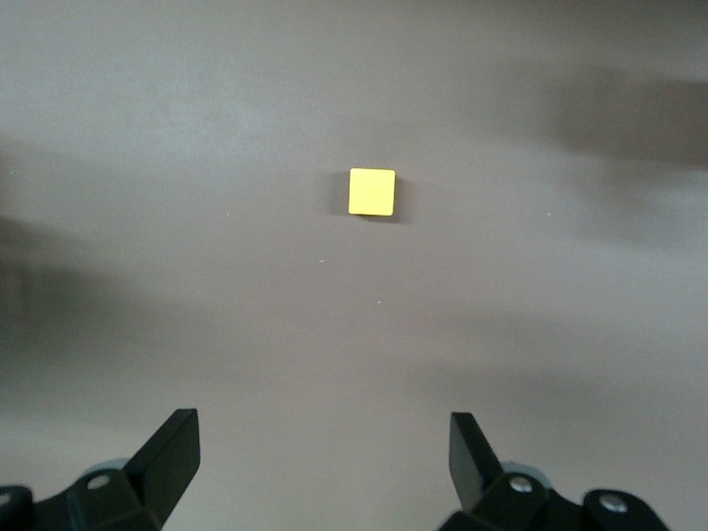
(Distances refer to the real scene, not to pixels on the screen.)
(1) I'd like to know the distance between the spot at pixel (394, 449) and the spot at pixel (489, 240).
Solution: It's about 303 millimetres.
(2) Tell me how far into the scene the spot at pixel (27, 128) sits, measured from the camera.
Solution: About 523 millimetres from the camera.
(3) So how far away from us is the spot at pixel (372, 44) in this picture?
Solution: About 490 millimetres.
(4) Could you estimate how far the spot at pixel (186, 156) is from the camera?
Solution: 520 millimetres, roughly.
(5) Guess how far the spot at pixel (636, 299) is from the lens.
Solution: Somewhere near 526 millimetres.
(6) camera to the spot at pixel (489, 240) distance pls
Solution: Roughly 522 millimetres.
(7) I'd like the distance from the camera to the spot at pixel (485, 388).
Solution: It's 552 millimetres away.
